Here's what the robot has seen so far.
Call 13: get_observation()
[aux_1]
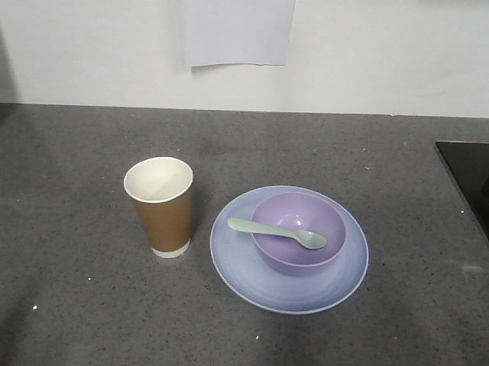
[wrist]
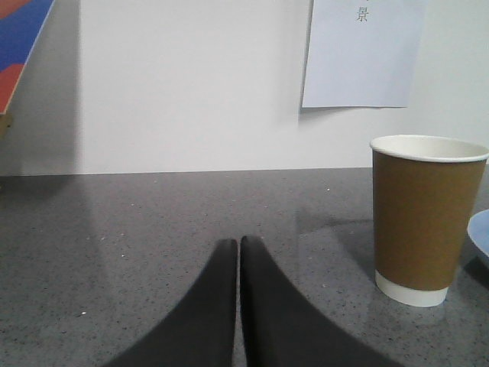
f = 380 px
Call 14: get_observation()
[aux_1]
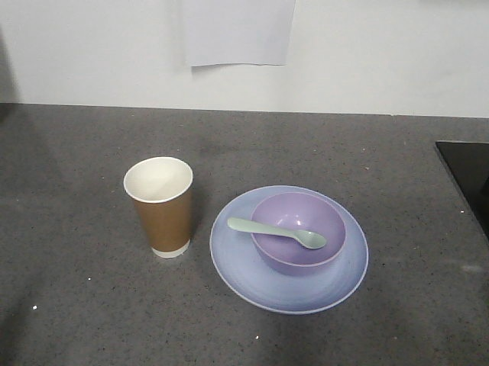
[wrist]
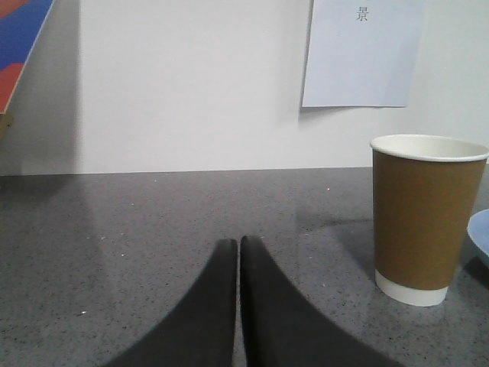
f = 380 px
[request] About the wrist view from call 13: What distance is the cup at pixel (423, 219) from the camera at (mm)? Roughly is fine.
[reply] 286 millimeters
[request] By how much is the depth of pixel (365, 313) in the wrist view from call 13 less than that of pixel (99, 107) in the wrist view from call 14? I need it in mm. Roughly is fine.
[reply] 341 millimeters
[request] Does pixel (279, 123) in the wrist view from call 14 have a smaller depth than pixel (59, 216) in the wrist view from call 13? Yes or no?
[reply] no
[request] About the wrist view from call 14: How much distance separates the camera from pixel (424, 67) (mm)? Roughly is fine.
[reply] 664 millimeters
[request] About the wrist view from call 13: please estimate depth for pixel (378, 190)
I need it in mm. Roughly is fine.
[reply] 317 millimeters
